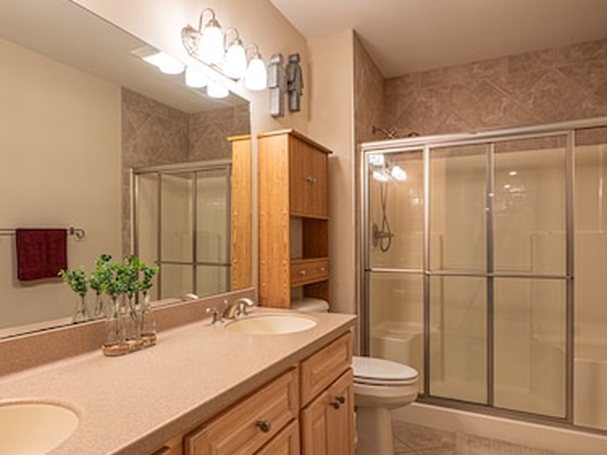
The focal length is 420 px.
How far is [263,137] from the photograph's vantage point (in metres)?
2.28

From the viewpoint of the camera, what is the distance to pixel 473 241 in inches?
115

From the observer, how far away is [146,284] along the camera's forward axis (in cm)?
135

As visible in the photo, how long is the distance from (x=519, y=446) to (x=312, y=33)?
284 centimetres

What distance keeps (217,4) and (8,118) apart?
1305mm

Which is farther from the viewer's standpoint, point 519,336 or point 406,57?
point 406,57

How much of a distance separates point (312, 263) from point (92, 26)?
160cm

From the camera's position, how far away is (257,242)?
7.42 ft

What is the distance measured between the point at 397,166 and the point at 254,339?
6.49 ft

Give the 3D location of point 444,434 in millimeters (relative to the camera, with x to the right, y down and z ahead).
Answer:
(846, 1274, 2581)

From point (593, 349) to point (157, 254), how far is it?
2595 millimetres

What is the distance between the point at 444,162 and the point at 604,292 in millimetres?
1210

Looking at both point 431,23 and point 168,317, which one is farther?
point 431,23

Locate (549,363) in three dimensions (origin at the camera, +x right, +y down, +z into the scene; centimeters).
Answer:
(149, 85, 271)

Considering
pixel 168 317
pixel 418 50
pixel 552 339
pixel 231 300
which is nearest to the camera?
pixel 168 317

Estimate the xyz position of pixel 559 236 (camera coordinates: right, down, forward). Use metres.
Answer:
(1.50, 0.07, 2.71)

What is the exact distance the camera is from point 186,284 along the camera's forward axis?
172cm

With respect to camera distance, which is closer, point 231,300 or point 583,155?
point 231,300

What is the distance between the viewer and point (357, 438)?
2.18 meters

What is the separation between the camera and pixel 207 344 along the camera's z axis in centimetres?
136

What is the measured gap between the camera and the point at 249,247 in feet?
7.19

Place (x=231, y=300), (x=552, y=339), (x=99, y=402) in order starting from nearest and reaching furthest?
(x=99, y=402), (x=231, y=300), (x=552, y=339)

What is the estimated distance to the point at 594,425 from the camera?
8.08 ft
